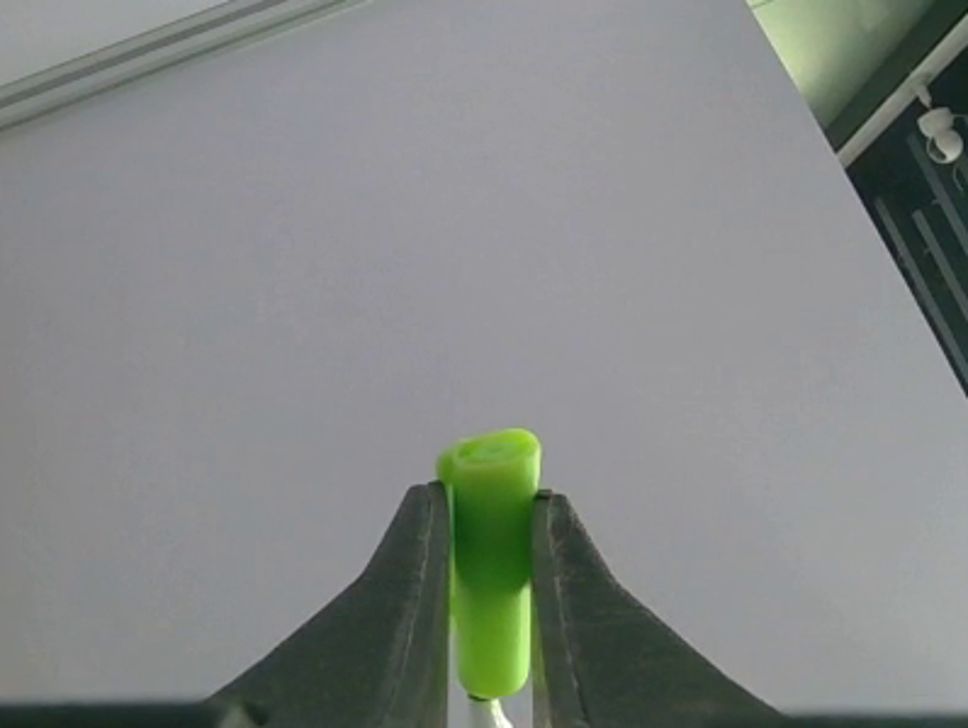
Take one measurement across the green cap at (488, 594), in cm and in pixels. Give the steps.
True span ~ 3.6 cm
Endpoints: (488, 434), (488, 697)
Apparent span = 697 - 434 = 263 px
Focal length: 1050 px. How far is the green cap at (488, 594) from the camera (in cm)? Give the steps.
Depth = focal length * true span / apparent span = 1050 * 3.6 / 263 = 14.4 cm
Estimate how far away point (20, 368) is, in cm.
88.6
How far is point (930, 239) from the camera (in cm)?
275.7
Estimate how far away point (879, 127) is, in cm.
258.7
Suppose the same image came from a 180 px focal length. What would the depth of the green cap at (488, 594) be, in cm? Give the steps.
Depth = focal length * true span / apparent span = 180 * 3.6 / 263 = 2.5 cm
